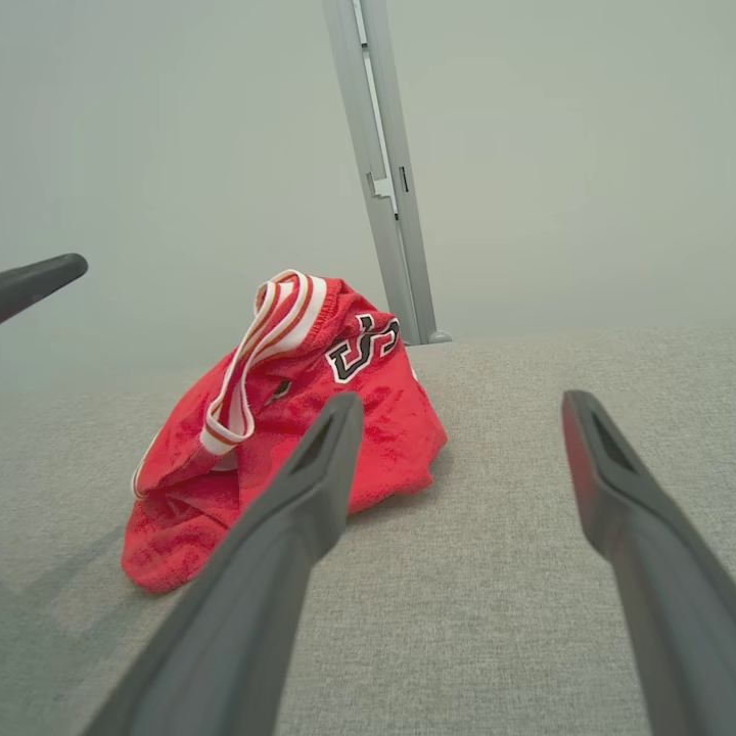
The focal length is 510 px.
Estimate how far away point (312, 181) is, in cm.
72.7
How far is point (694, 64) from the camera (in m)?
0.628
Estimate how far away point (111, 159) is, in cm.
73.2
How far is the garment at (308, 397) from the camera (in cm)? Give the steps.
Real size ≈ 17.2 cm
Endpoints: (137, 466), (407, 359)
Apparent size = √((407 − 137)² + (466 − 359)²) = 290 px
Distance from the camera = focal length × real size ÷ apparent size = 510 × 17.2 ÷ 290 = 30.2 cm
